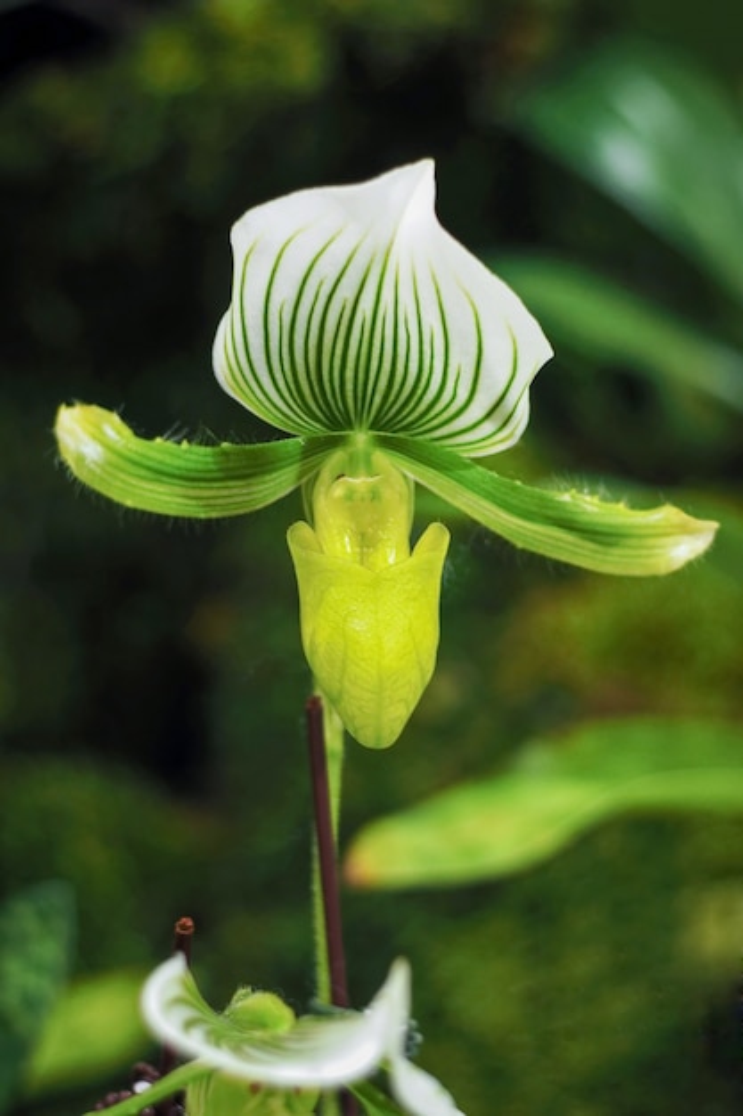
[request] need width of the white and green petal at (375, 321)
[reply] 42 millimetres
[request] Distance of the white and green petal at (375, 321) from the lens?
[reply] 270 millimetres
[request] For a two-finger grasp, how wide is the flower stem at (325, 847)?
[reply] 3 millimetres
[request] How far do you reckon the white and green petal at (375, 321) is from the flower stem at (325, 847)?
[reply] 71 millimetres
